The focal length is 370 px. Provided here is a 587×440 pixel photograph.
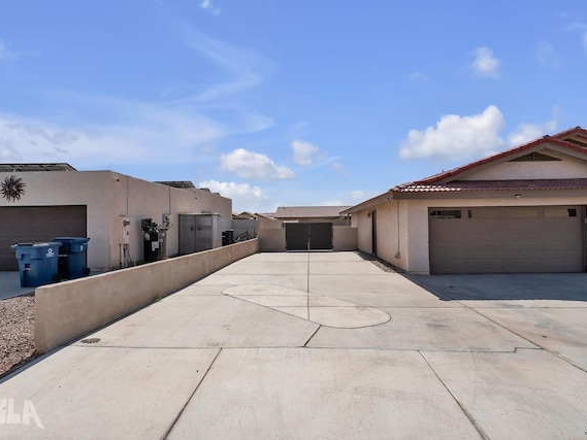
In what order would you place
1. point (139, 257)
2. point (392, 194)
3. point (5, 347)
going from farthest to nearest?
point (139, 257)
point (392, 194)
point (5, 347)

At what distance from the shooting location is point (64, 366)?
15.6ft

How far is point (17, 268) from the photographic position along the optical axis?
1357cm

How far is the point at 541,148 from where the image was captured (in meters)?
12.3

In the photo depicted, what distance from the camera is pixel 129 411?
11.9ft

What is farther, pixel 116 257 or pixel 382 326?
pixel 116 257

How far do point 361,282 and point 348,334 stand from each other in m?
5.22

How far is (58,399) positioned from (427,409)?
3785mm

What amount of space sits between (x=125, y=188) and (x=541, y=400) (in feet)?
46.2

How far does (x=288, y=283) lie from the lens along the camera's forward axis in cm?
1094

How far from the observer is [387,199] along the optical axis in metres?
12.4

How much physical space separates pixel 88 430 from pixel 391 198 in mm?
10247

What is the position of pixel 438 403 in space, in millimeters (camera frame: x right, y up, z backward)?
(1467, -1851, -3666)

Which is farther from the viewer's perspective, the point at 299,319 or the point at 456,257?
the point at 456,257

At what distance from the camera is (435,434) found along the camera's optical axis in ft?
10.3

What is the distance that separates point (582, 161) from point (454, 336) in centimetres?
1082

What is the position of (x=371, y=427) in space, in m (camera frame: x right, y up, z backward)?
(0.70, -1.85, -3.26)

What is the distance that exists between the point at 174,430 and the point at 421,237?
10.6 m

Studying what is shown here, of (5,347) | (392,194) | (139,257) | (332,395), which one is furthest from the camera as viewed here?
(139,257)

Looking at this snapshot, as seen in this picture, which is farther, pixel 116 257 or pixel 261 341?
pixel 116 257

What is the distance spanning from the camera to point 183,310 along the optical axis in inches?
301

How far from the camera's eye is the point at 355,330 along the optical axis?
6.19 metres

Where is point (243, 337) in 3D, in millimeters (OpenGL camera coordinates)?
(-778, -1858, -5827)
